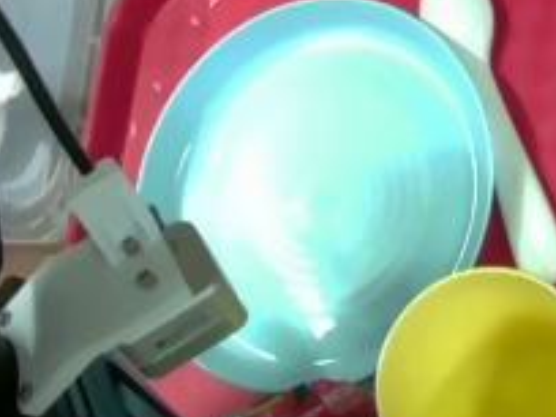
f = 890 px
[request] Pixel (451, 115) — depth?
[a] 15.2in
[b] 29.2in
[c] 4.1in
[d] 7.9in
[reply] [a] 15.2in
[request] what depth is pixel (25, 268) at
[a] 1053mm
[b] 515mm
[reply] [b] 515mm
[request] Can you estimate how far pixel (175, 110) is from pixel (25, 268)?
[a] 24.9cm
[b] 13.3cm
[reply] [b] 13.3cm
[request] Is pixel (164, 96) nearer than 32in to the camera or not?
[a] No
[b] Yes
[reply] [b] Yes
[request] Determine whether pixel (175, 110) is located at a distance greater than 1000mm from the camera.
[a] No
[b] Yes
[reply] [a] No
